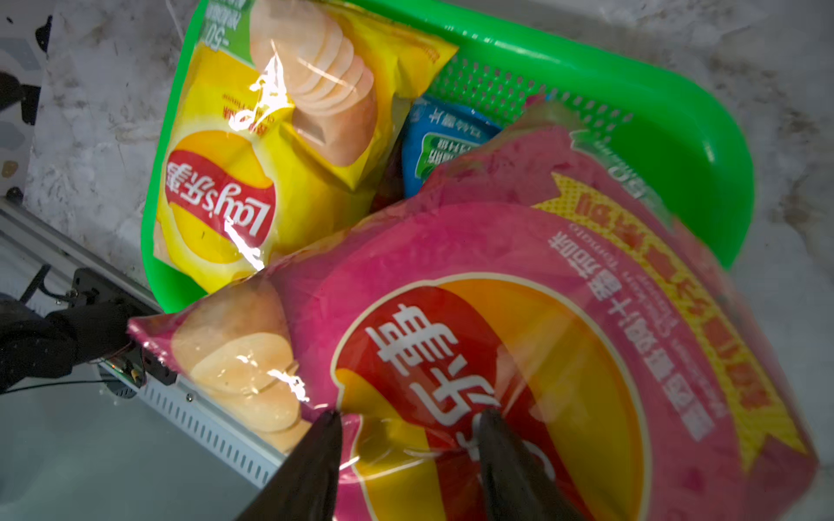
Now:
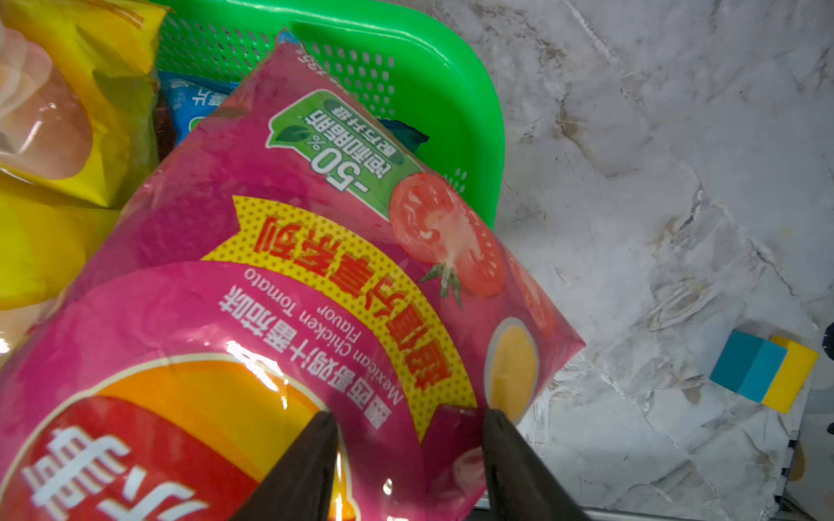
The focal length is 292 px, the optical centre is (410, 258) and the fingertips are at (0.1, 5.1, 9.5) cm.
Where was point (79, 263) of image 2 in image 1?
[328, 229]
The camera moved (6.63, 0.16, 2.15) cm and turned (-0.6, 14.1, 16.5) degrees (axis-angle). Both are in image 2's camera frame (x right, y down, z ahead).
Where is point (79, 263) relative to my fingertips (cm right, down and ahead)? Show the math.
Same point in image 1: (328, 229)
Lens distortion: small
With the camera's turn undone = (328, 229) rotated by (0.6, -14.1, -16.5) degrees = (238, 261)
Parallax in x = 238 - 79 = 159 px
Pixels from centre = 238 - 410 = -172 px
Depth = (focal length · move right - pixels from centre · move ahead) / parallax = (292 · 6.63 - (-172) · 2.15) / 159 = (1935.96 - (-369.8)) / 159 = 2305.76 / 159 = 14.5 cm
Right of the camera = (x - centre x) · depth / focal length = (79 - 410) · 14.5 / 292 = -16.4 cm
Down from the camera = (y - centre y) · depth / focal length = (263 - 258) · 14.5 / 292 = 0.2 cm
Offset = (right, down, depth) - fingertips = (-16.4, 0.2, 14.5) - (0.1, 5.1, 9.5) = (-16.5, -4.9, 5.0) cm
Between the fingers? no
